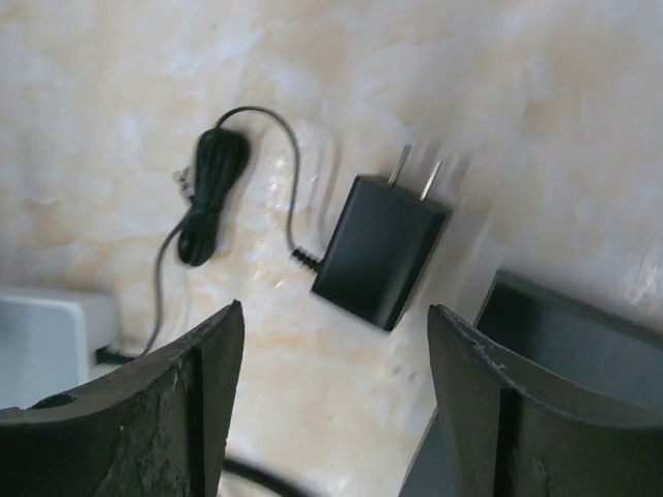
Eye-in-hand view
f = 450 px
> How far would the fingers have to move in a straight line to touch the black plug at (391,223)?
~36 millimeters
